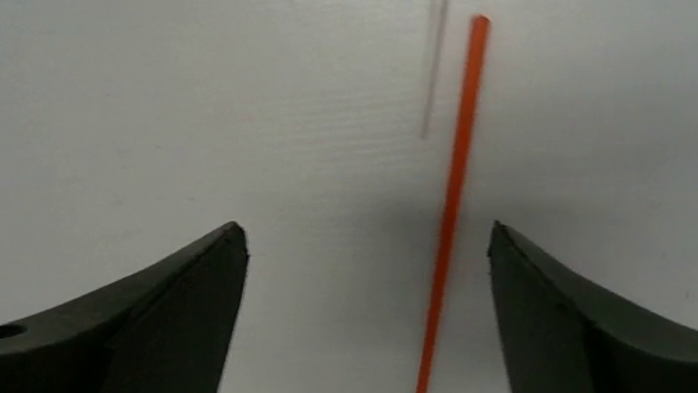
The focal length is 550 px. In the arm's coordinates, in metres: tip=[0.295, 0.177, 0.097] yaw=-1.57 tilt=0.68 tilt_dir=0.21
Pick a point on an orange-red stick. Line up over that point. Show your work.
Orange-red stick: at (479, 23)
Going straight down, the gripper lands at: (410, 171)
Offset right in the image ≈ 0.026 m
Offset up in the image ≈ 0.061 m
Image right, in the arm's axes = (cos(yaw), sin(yaw)) = (cos(-1.57), sin(-1.57)) = (0.001, -1.000)
Image up, in the arm's axes = (-sin(yaw), cos(yaw)) = (1.000, 0.001)
Move = offset right × image right + offset up × image up = 0.026 × (0.001, -1.000) + 0.061 × (1.000, 0.001) = (0.061, -0.026) m
New position = tip + move = (0.295, 0.177) + (0.061, -0.026) = (0.356, 0.151) m
Distance to move = √(0.061² + (-0.026)²) = 0.066 m
Lined up before moving (within 0.02 m)? 0.066 ≥ 0.02, so no
